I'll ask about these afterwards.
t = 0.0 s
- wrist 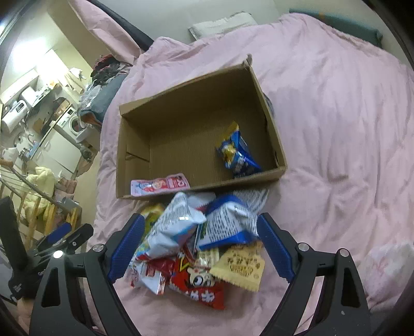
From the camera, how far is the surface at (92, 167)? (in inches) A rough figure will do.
70
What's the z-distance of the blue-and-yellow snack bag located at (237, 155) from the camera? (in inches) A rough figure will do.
9
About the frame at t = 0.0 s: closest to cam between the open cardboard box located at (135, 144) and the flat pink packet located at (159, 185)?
flat pink packet
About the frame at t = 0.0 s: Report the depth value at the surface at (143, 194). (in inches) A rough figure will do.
10
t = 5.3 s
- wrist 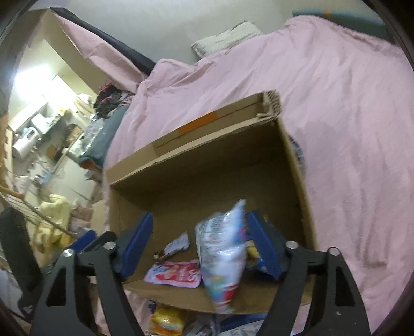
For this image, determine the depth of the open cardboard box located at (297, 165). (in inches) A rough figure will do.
5
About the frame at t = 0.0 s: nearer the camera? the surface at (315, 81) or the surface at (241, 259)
surface at (241, 259)
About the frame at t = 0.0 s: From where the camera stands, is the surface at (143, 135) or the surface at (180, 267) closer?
surface at (180, 267)
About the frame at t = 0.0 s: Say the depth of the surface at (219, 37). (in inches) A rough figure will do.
31
